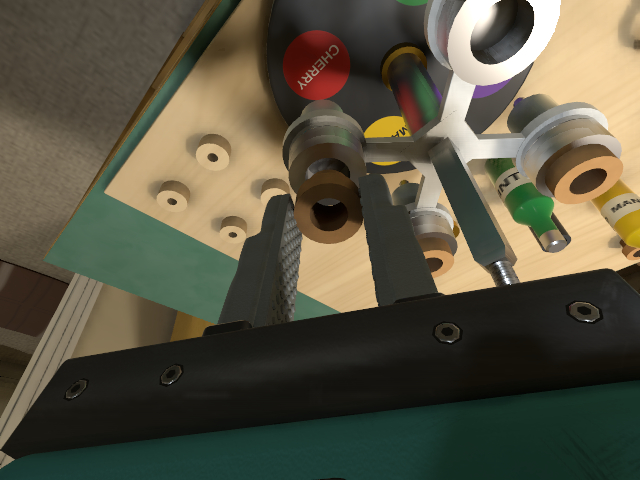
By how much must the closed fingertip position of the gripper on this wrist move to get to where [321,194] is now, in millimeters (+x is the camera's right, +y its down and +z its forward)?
(-3, -3, -13)

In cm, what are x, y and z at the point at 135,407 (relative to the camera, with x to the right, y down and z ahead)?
(-3.2, 3.0, 6.2)

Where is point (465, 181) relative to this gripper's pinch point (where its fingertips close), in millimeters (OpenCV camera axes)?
(61, -11, 4)

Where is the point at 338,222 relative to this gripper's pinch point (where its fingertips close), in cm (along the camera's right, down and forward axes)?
(0.4, 0.8, 0.0)

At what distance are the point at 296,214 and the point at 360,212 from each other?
2.6 centimetres

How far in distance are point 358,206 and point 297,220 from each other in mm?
26

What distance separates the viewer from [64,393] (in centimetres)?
6.9

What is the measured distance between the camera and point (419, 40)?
24.1 centimetres

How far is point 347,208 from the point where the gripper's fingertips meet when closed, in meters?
0.013

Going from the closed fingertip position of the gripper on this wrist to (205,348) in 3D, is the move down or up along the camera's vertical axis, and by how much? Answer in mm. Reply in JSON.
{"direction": "down", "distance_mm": 37}

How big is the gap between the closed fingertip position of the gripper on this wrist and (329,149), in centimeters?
2.6

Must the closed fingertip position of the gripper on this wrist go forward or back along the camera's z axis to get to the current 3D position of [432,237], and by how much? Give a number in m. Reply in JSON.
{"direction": "forward", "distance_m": 0.055}

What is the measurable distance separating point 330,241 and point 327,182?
0.028 meters

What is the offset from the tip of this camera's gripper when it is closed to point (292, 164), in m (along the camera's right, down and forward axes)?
(-0.017, -0.020, 0.012)

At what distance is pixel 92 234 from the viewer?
40.0 cm

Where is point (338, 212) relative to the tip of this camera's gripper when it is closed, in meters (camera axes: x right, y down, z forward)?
(0.004, 0.003, 0.007)

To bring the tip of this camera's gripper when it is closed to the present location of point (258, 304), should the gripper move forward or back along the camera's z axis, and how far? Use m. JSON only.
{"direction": "back", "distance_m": 0.056}

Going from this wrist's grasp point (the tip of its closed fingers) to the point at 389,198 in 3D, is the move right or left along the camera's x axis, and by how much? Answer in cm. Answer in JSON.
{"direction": "right", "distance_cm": 2.1}

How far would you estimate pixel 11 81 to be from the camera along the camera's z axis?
3.328ft

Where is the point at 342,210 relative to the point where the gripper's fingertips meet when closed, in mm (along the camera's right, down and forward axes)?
(6, 2, 5)
